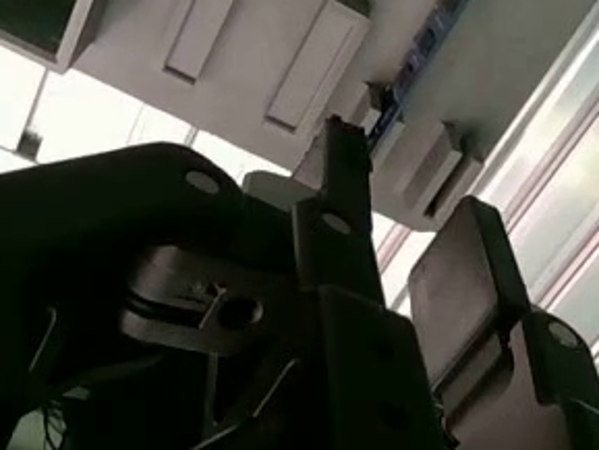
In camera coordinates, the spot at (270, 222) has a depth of 0.121 metres.
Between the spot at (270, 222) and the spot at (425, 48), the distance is 0.203 metres.
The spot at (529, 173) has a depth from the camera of 0.349 metres.
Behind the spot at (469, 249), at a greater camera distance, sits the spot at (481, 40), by 0.165 metres.
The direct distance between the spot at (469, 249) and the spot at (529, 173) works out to 0.212 metres.
